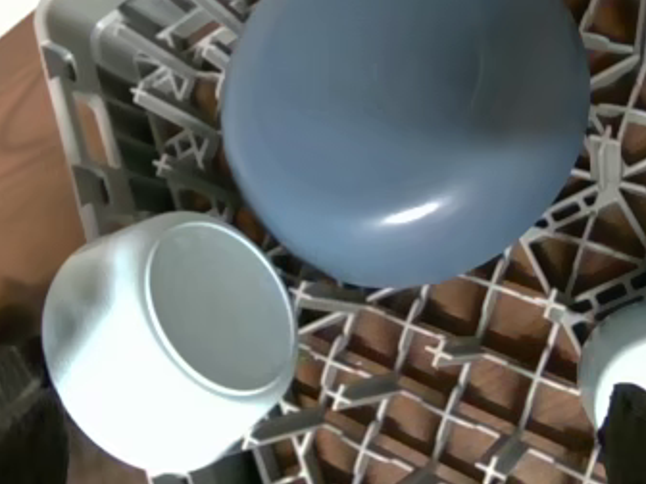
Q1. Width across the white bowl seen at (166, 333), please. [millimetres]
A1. 108 mm

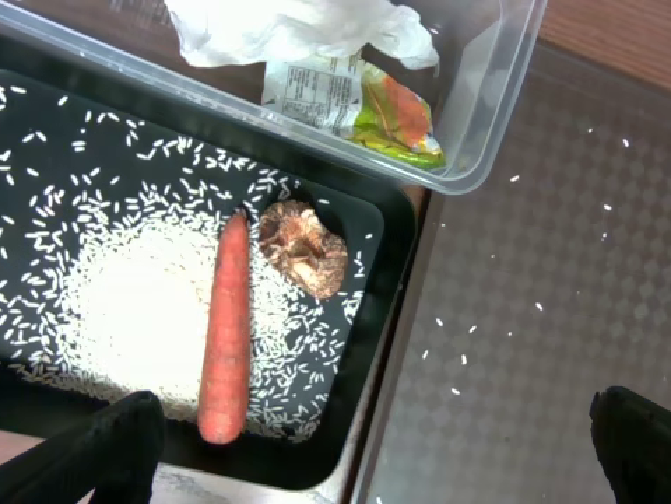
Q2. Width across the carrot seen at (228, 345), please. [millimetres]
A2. 23 mm

